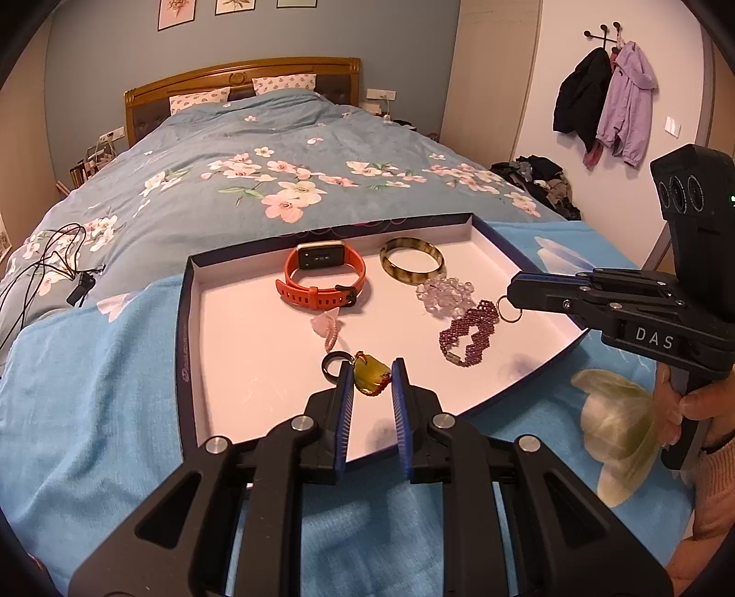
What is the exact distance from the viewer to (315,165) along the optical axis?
713 millimetres

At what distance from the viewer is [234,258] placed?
0.716 feet

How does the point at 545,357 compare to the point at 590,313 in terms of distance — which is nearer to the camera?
the point at 590,313

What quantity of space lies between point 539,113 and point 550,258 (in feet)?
5.73

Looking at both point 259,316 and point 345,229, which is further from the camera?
point 345,229

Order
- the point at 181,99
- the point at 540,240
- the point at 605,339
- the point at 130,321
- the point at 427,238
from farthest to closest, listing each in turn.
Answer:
the point at 181,99 > the point at 540,240 > the point at 427,238 > the point at 130,321 > the point at 605,339

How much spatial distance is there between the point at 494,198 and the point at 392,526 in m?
0.74

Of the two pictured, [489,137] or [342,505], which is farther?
[489,137]

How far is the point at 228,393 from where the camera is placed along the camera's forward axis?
0.15m

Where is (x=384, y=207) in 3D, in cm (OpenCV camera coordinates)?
(2.4, -15.8, 49.0)

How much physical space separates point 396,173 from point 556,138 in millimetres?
1363

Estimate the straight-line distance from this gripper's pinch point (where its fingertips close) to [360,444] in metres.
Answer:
0.05

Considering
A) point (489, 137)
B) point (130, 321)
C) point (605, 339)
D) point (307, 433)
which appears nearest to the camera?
point (307, 433)

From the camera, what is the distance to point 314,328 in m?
0.20

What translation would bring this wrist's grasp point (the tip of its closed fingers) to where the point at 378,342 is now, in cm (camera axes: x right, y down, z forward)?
(0.5, -0.2, 6.5)

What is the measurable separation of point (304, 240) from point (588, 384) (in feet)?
0.91

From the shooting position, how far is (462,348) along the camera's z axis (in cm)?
19.8

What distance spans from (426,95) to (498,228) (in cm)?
238.0

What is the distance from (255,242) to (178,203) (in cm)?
33.2

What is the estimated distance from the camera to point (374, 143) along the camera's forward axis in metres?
0.97

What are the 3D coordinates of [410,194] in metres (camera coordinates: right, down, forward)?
(0.086, -0.223, 0.587)

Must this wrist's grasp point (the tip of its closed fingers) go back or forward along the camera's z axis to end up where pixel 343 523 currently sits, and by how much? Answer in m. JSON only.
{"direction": "back", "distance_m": 0.022}

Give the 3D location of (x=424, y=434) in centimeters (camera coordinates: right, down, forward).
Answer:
(1.6, 4.2, 7.7)

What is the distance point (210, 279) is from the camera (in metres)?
0.21

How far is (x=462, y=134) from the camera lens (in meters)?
2.03

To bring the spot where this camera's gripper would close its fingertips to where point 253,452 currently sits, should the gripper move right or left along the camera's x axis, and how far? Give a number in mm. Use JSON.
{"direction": "left", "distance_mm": 35}

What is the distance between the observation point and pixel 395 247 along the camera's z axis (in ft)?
0.92
